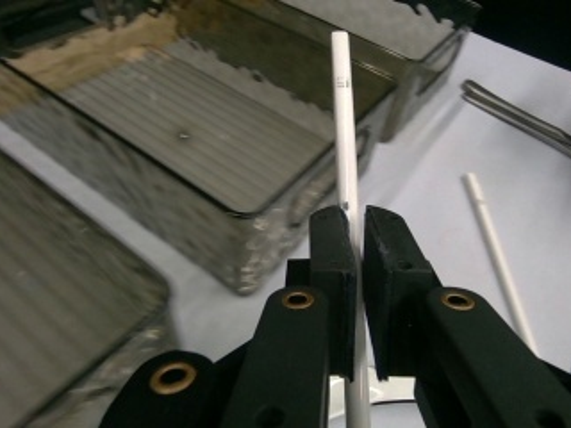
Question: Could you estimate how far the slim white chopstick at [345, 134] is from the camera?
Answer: Around 4.7 in.

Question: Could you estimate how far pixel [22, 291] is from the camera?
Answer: Around 8.7 in.

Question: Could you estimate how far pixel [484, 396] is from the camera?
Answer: Around 1.9 in.

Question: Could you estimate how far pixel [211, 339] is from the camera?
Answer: Around 8.3 in.

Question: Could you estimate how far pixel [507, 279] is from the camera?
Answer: Around 9.7 in.

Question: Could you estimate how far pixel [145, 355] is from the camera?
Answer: Around 5.9 in.

